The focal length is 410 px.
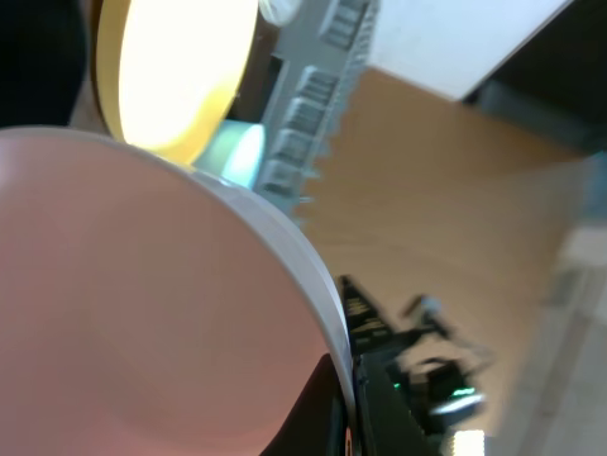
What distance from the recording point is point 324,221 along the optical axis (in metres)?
1.059

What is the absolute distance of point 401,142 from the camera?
1048 mm

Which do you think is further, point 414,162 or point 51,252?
point 414,162

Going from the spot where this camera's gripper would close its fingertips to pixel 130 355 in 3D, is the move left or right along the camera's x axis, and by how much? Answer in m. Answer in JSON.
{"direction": "left", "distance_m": 0.063}

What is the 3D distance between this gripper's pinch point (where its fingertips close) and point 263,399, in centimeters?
4.6

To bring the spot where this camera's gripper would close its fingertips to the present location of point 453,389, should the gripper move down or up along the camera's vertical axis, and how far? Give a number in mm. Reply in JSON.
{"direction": "down", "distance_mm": 169}

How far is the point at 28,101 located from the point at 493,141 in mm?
1076

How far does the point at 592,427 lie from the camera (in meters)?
1.336

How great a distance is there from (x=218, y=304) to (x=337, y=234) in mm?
937

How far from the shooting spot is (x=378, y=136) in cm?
105.2

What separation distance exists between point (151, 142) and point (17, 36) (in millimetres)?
153

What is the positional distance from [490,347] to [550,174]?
48.9 centimetres

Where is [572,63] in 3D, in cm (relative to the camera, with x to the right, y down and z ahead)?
(100.1, -61.2, 143.1)

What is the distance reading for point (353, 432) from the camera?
0.212 feet

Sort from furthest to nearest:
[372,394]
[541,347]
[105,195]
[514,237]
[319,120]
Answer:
[541,347] > [514,237] > [319,120] > [105,195] > [372,394]

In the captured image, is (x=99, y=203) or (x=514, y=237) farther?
(x=514, y=237)

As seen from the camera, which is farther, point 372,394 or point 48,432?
point 48,432

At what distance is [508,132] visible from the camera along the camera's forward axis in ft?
3.399

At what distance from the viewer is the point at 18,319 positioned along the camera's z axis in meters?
0.128

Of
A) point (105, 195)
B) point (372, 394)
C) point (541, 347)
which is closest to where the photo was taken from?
point (372, 394)

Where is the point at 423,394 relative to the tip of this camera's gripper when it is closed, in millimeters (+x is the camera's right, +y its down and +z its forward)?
(144, 177, 412)

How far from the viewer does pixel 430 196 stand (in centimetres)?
104.2

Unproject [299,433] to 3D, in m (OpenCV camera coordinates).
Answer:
(-0.001, 0.031, 0.063)

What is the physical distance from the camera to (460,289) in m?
1.042

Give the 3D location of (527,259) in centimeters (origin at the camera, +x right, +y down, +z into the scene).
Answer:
(59.4, 8.2, 103.2)

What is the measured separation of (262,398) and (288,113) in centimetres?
40.8

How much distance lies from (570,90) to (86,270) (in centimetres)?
178.1
